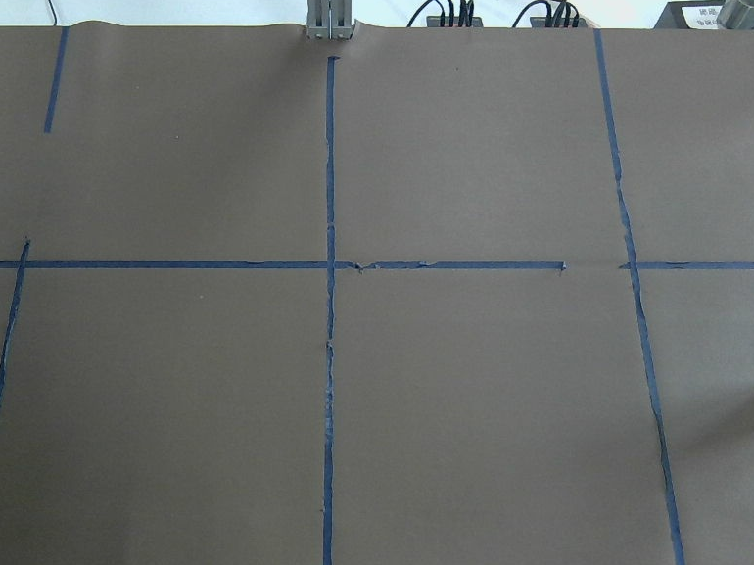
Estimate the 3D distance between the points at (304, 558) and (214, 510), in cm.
11.7
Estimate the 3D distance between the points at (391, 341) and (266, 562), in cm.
30.3
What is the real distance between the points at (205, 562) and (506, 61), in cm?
81.9
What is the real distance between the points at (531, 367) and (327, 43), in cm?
56.7
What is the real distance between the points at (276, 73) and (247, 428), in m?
0.537
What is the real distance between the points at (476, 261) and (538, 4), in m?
0.565
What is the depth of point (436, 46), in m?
1.027
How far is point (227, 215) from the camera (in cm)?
92.7
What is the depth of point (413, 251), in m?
0.903
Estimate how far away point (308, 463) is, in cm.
80.1
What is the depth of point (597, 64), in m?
1.018
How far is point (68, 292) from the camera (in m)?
0.884
